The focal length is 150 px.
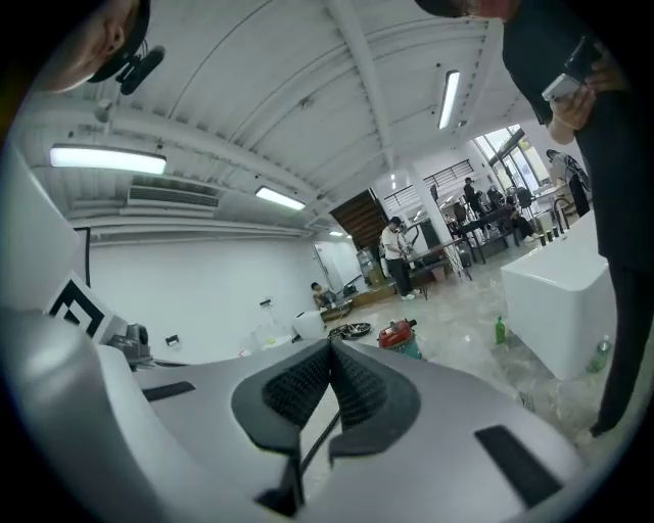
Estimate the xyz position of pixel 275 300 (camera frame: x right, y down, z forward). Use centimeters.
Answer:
(-120.9, 81.9, 323.5)

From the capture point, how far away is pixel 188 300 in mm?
1791

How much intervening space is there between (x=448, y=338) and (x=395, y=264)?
1782mm

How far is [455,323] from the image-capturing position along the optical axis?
1401mm

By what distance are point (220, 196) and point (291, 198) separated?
1.201 m

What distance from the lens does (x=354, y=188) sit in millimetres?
3660

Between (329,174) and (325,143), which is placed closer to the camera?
(325,143)

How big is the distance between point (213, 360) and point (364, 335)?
2.337 metres

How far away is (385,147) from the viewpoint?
2.326 m

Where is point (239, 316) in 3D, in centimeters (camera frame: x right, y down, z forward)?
(-160.3, 92.8, 242.1)

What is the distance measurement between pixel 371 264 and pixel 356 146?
10.111ft

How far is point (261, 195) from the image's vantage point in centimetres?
207.0

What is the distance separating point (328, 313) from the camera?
12.997ft

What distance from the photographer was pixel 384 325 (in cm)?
225.3

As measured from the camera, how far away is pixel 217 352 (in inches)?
72.62

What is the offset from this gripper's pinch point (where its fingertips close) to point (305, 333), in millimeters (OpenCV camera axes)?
(-525, 1412, 2940)

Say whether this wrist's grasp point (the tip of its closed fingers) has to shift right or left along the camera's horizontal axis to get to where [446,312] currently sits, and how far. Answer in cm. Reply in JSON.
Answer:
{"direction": "right", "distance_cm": 154.6}

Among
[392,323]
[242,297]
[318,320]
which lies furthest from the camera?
[318,320]

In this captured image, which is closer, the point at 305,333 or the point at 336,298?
the point at 305,333

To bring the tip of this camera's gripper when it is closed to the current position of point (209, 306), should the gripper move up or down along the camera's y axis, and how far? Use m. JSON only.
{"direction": "down", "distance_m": 0.637}

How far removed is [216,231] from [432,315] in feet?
12.500

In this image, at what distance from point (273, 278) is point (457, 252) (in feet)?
13.653

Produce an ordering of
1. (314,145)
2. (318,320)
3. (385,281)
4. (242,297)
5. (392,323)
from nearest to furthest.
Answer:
1. (392,323)
2. (314,145)
3. (242,297)
4. (318,320)
5. (385,281)

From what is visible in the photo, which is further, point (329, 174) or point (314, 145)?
point (329, 174)

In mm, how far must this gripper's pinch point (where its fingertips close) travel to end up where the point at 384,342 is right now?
1283

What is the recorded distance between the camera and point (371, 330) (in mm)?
2299

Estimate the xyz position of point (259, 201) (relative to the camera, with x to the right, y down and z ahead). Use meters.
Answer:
(-1.381, -1.201, 2.714)
